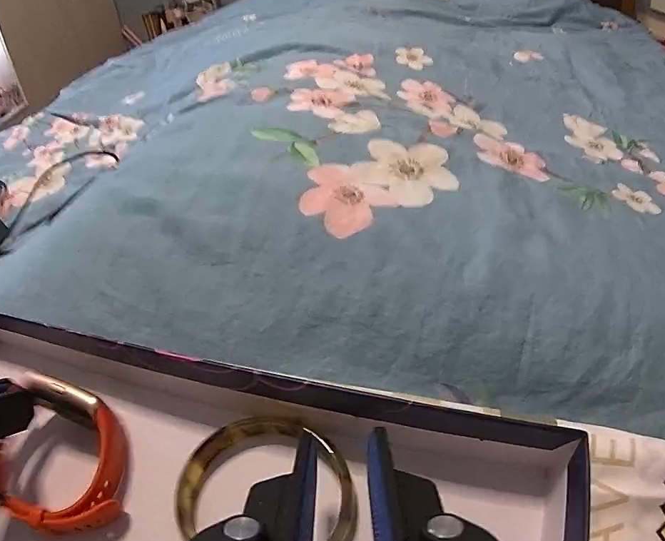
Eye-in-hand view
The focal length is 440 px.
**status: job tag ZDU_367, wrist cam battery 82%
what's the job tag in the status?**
The job tag is ZDU_367.

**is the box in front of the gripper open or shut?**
open

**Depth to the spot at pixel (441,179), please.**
The spot at pixel (441,179) sits 38.4 centimetres from the camera.

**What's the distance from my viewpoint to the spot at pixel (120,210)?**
The camera's distance to the spot at pixel (120,210) comes out to 38.4 centimetres.

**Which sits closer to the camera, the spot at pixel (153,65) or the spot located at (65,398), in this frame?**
Between the spot located at (65,398) and the spot at pixel (153,65), the nearer to the camera turns out to be the spot located at (65,398).

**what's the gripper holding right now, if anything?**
nothing, jaws are empty

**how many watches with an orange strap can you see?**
one

